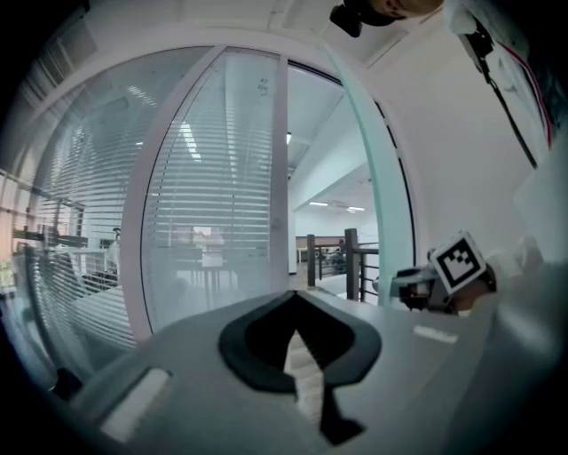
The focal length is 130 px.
<question>Please tell me the depth of pixel (237, 258) as seen from the camera. Measure in inches.</question>
<answer>12.9 inches</answer>
<question>Please tell me the depth of pixel (297, 107) as seen from the camera. Measure in inches.</question>
<answer>77.9 inches</answer>
<question>Please tell me the depth of pixel (185, 263) as seen from the camera. Measure in inches.</question>
<answer>11.0 inches</answer>
<question>Please tell me the depth of pixel (339, 159) as seen from the camera. Measure in inches.</question>
<answer>77.7 inches</answer>
<question>Please tell me the depth of pixel (256, 180) as seen from the camera. Measure in inches.</question>
<answer>14.5 inches</answer>
<question>Please tell me the depth of pixel (275, 180) as seen from the camera. Measure in inches.</question>
<answer>15.2 inches</answer>
<question>what is distance of pixel (335, 170) to the camera
Measure in inches.</question>
<answer>81.6 inches</answer>
